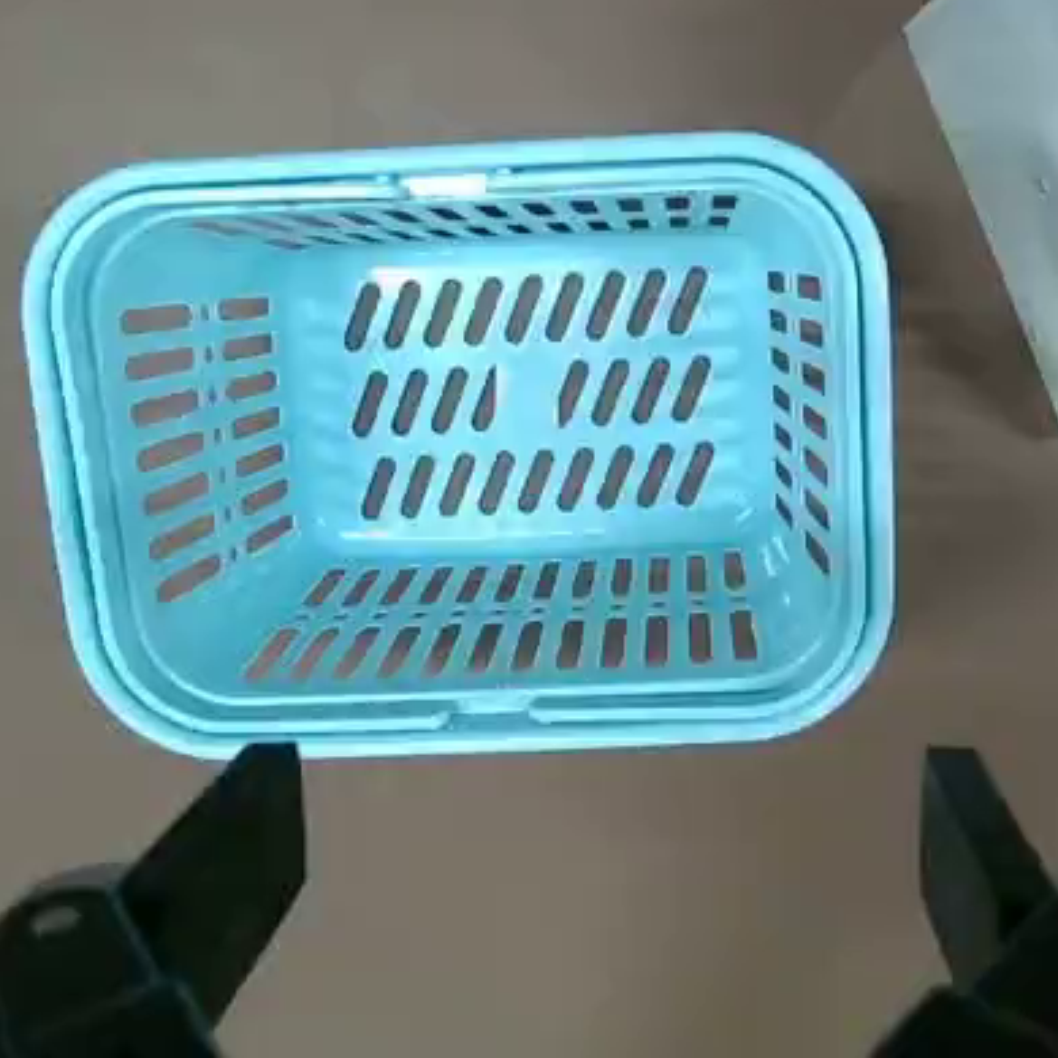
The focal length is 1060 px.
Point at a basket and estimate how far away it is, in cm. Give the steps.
Location: (470, 720)
Endpoints: (43, 469), (894, 430)
Span in pixels = √((894 - 43)² + (469 - 430)²) = 852 px
Physical span ≈ 32.3 cm
Distance = focal length × physical span / span in pixels = 1060 × 32.3 / 852 = 40.2 cm
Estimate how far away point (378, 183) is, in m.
0.386
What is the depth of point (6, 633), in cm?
59.7
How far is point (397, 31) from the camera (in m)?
0.545
